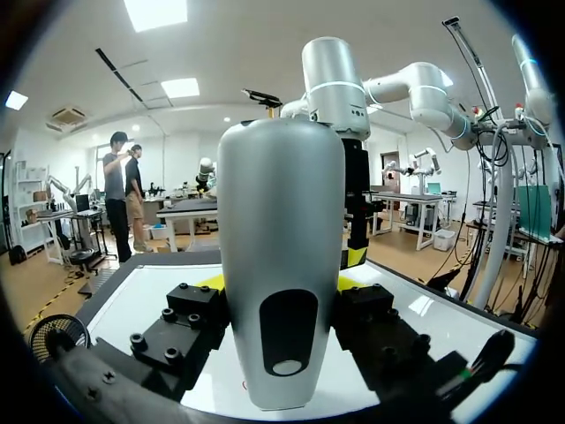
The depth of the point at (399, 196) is 264.1 centimeters.
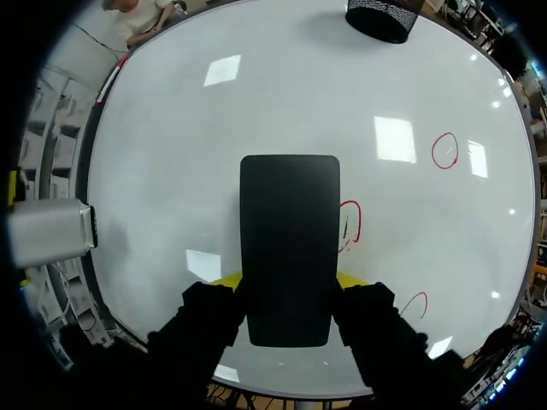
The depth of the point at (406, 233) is 11.9 centimeters.
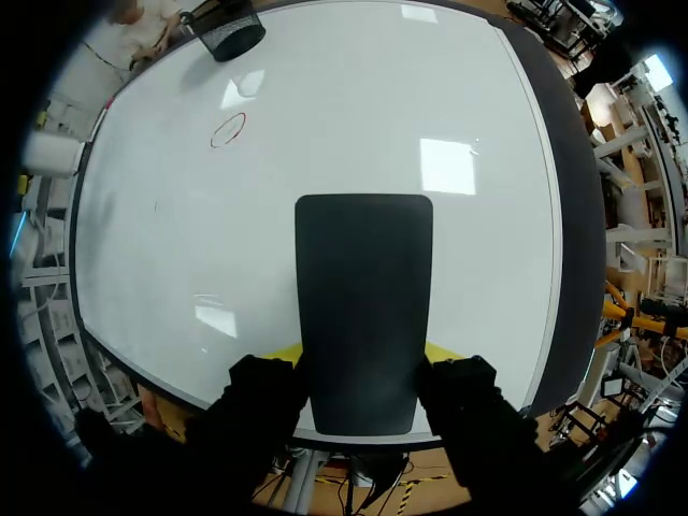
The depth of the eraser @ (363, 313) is 7.9 centimeters.
